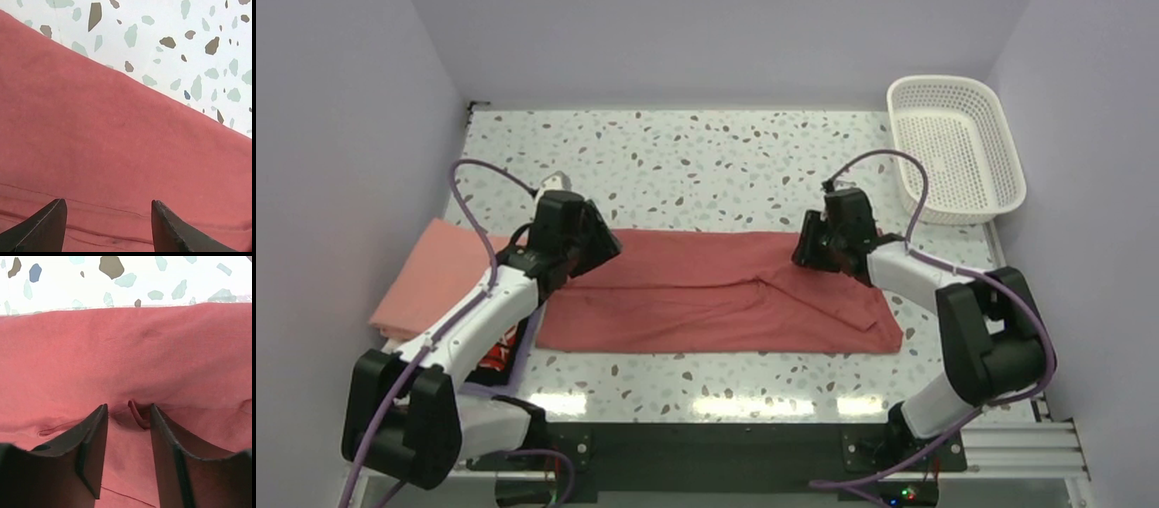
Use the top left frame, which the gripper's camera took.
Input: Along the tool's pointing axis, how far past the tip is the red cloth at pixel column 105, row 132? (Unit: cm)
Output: Looks like 9.9 cm.
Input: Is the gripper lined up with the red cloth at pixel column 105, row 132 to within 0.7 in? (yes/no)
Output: no
